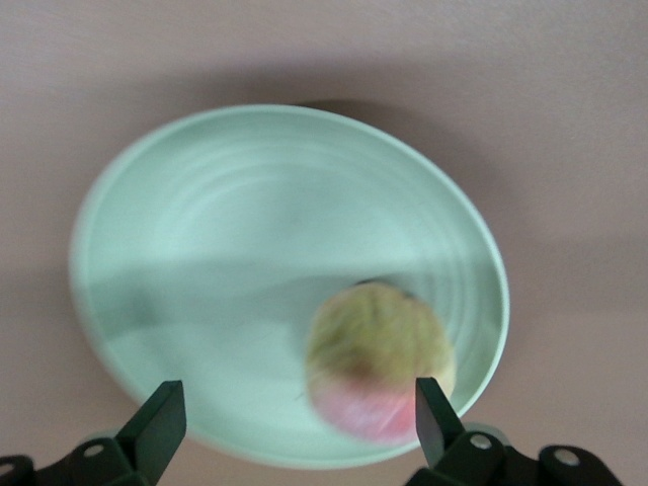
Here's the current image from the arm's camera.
dist the point at column 272, row 112 to the point at column 198, row 43? Measure in centimetres. Digits only.
Answer:
4.7
dist the point at column 278, row 223 to the point at column 471, row 258? Measure in centimetres. Digits only.
Answer:
9.9
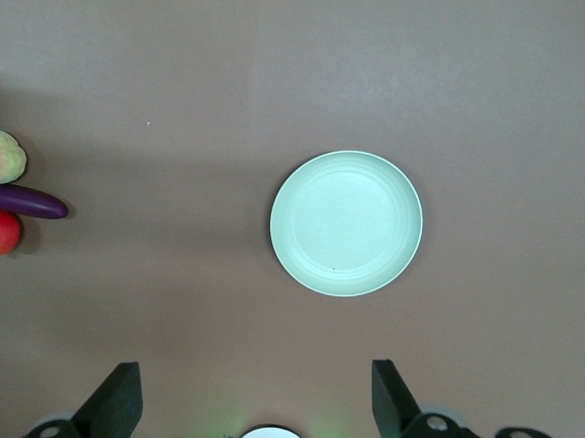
dist the point at column 417, row 271 to the point at column 165, row 242? Measure in centimetres. Digits only.
Answer:
40.7
dist the point at column 560, row 90 to the point at column 342, row 282? Measure in centimetres. Digits only.
Answer:
41.4
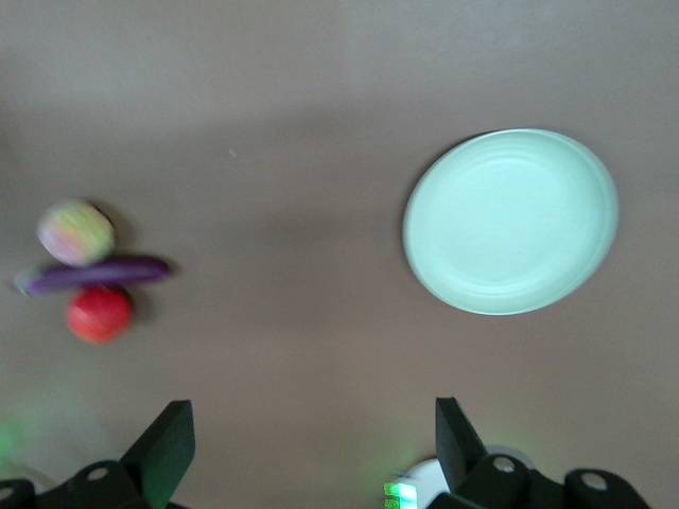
dist the point at column 483, row 456 to the point at column 405, row 275? Measure in centimetres. Digits only.
Answer:
42.4
dist the point at column 659, row 432 to the point at column 331, row 86? Measure in centimetres. Digits only.
Answer:
66.2
